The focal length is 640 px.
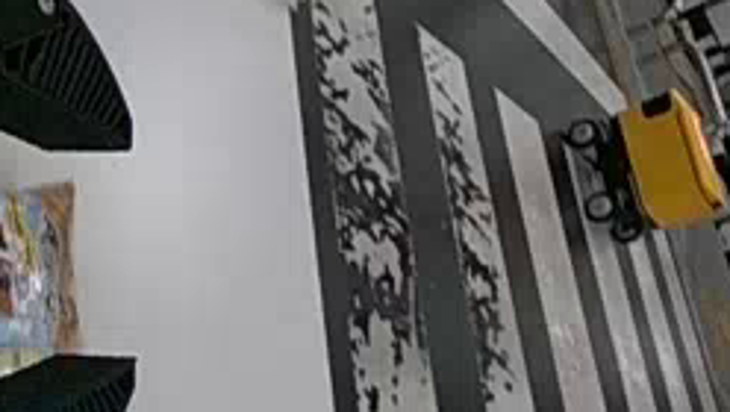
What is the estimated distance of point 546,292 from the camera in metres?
3.073

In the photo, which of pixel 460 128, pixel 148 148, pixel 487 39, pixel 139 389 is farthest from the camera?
pixel 487 39

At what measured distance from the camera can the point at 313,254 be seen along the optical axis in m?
0.555

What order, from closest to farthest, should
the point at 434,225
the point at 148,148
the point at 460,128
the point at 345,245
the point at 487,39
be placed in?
the point at 148,148 → the point at 345,245 → the point at 434,225 → the point at 460,128 → the point at 487,39

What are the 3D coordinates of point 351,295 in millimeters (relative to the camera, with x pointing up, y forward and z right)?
(-262, 1839, -39)

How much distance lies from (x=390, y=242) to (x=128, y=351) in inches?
68.41

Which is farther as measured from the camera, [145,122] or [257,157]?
[257,157]

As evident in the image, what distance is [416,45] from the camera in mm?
2810

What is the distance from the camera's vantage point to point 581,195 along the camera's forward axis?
4076 mm

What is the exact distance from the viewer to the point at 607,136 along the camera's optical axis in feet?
13.725

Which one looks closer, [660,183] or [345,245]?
[345,245]

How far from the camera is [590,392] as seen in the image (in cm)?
309.6

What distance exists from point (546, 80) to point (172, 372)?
421.6cm

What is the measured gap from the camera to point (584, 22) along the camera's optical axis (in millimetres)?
6009

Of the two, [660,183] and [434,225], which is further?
[660,183]

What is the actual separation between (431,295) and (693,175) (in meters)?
2.384

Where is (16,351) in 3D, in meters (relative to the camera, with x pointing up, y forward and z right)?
(-0.066, 0.281, -0.159)

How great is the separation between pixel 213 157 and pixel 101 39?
11.4 cm

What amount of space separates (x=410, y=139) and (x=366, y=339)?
3.004ft

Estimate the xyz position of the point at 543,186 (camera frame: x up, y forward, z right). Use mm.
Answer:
(99, 3522, 966)

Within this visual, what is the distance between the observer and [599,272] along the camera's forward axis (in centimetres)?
385.4

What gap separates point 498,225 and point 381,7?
1063mm

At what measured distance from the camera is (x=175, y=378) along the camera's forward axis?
40.0 cm
